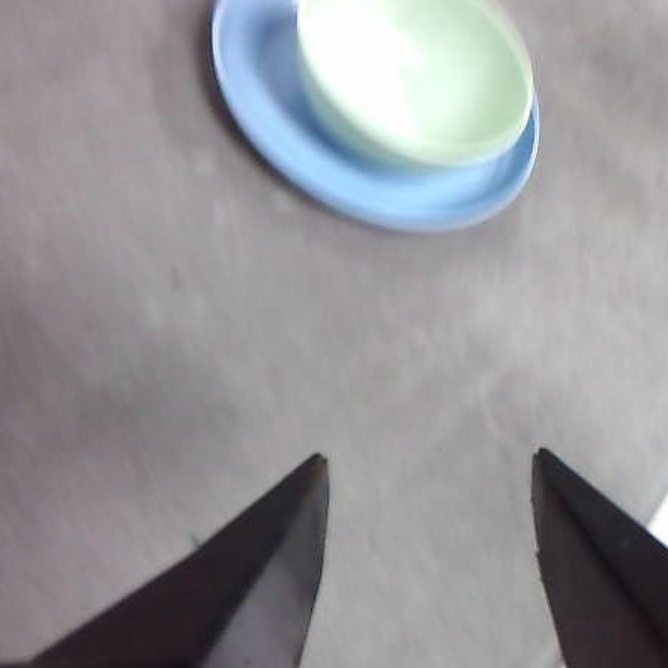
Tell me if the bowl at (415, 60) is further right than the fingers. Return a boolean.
false
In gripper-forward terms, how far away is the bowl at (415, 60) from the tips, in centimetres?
36.4cm
